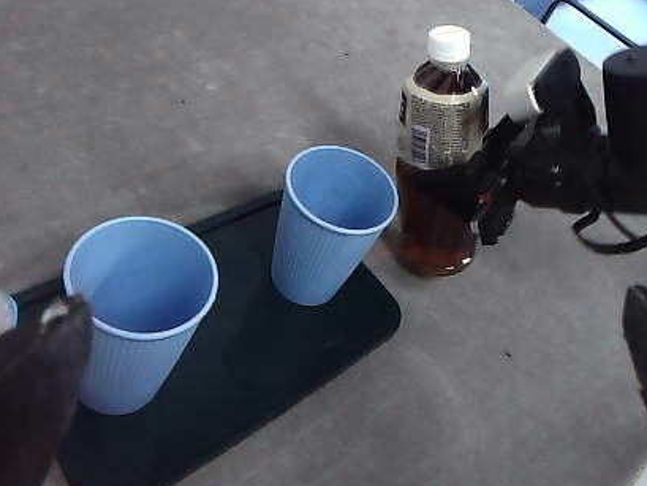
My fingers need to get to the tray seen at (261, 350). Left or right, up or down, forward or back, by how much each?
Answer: I'd say 0.073 meters left, 0.257 meters down and 0.332 meters forward.
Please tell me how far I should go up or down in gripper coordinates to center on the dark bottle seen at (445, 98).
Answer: The up/down offset of the dark bottle seen at (445, 98) from the tool axis, in the tool frame, is 0.085 meters down.
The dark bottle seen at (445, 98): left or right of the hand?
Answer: Going by the photo, right.
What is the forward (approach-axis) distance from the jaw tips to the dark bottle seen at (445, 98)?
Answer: Still 0.396 meters.
